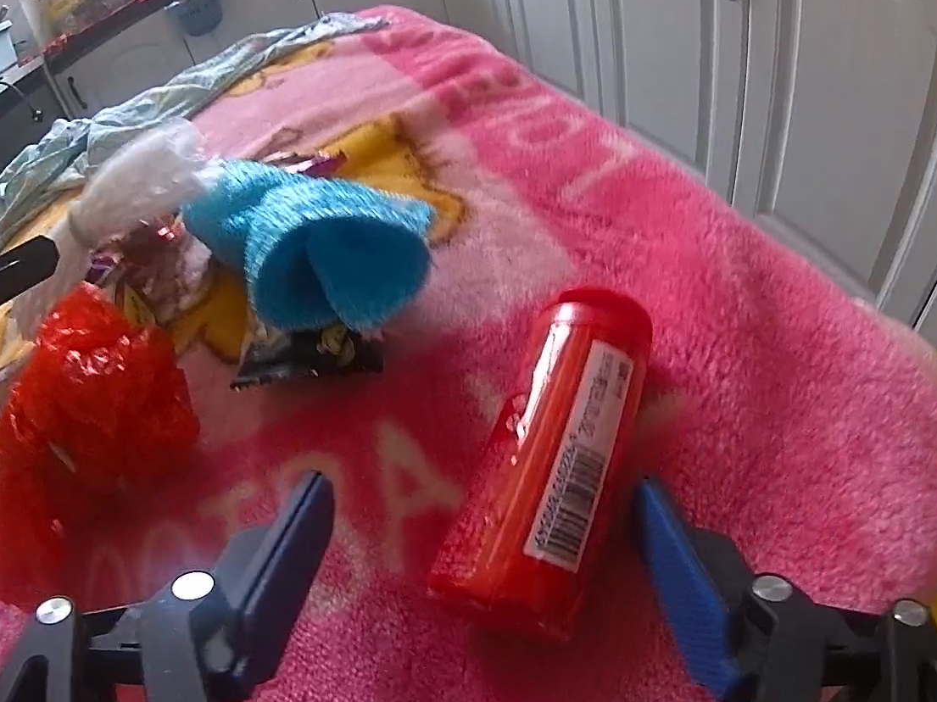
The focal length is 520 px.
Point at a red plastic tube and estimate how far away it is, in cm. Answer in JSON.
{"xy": [556, 465], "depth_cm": 10.9}
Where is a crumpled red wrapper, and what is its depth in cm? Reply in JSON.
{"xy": [81, 405], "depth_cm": 11.9}
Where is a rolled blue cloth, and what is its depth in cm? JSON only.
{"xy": [327, 253], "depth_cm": 14.6}
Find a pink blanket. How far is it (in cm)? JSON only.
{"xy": [700, 320], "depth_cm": 15.0}
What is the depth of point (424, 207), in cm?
16.9
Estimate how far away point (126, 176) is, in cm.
17.1
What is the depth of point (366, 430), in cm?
15.7
